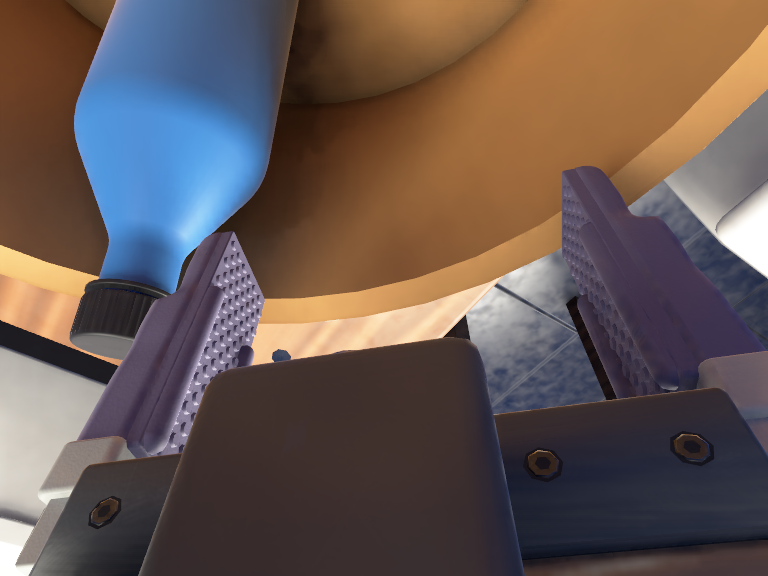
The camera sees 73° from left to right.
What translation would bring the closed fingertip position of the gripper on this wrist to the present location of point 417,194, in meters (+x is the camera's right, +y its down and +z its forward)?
(0.010, -0.026, 0.067)

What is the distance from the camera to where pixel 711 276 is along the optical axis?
1466 mm

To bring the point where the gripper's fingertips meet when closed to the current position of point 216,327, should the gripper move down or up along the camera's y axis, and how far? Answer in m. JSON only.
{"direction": "down", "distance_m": 0.024}

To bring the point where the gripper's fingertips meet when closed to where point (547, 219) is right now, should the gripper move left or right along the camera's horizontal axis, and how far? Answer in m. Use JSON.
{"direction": "right", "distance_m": 0.048}

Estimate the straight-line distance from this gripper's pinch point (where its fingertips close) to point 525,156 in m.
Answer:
0.071

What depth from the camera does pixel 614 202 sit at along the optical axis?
12.5 cm

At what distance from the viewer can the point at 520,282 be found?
1482 mm

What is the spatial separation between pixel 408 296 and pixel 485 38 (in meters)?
0.165

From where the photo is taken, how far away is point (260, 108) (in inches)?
7.70

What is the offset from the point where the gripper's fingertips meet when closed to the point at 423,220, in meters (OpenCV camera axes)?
(0.011, -0.013, 0.053)

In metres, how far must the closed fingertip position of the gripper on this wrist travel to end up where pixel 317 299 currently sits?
0.056

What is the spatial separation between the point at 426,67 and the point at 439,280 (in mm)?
156

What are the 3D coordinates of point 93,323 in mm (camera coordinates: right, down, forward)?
(-87, 11, 156)

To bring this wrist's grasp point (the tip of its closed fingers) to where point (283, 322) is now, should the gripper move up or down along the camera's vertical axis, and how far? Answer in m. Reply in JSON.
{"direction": "down", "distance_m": 0.028}

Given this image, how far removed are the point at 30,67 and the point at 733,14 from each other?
269 millimetres

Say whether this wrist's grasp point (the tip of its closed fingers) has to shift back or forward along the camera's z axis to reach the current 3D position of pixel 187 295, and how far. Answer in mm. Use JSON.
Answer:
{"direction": "back", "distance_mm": 27}

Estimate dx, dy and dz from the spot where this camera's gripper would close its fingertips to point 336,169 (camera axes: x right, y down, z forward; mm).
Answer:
(-28, -44, 101)

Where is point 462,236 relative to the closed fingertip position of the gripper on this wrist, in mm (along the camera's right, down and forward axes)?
(24, -5, 35)

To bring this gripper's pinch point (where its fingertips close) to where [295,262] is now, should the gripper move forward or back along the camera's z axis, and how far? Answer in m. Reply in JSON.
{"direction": "forward", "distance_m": 0.058}

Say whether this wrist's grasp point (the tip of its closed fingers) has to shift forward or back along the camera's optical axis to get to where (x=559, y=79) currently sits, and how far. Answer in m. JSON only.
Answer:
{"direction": "forward", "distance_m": 0.047}
